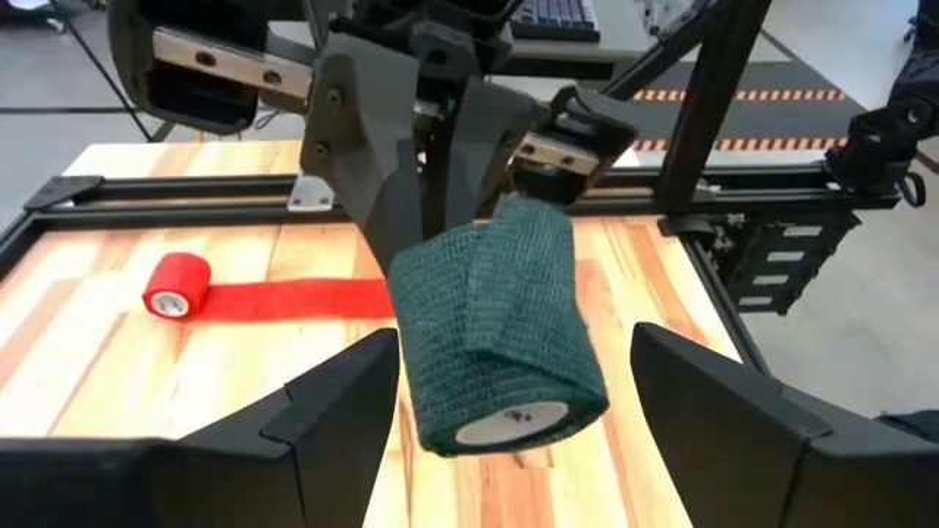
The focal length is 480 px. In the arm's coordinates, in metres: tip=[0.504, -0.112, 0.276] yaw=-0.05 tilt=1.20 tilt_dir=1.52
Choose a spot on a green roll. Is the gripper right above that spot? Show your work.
Green roll: at (499, 338)
Spot straight below the gripper: (516, 356)
Offset right in the image ≈ -0.004 m
Offset up in the image ≈ 0.004 m
Image right, in the arm's axes = (cos(yaw), sin(yaw)) = (cos(-0.05), sin(-0.05)) = (0.999, -0.050)
Image up, in the arm's axes = (-sin(yaw), cos(yaw)) = (0.050, 0.999)
Move = offset right × image right + offset up × image up = -0.004 × (0.999, -0.050) + 0.004 × (0.050, 0.999) = (-0.004, 0.004) m
New position = tip + move = (0.504, -0.112) + (-0.004, 0.004) = (0.500, -0.108) m
Distance to move = √((-0.004)² + 0.004²) = 0.006 m
Lined up (within 0.02 m)? 0.006 < 0.02, so yes
